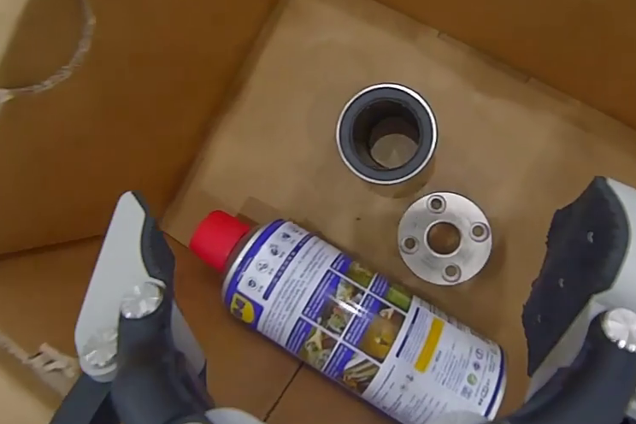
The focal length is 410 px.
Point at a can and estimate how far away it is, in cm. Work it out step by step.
Pixel: (335, 313)
Endpoints: (316, 369), (376, 272)
Size in the image = sqrt((376 - 316)^2 + (369 - 272)^2) = 114 px
Actual size ≈ 6.1 cm
Depth = focal length * actual size / size in the image = 410 * 6.1 / 114 = 21.9 cm
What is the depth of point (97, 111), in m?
0.194
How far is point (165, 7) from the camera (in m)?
0.199
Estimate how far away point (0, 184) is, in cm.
16.6
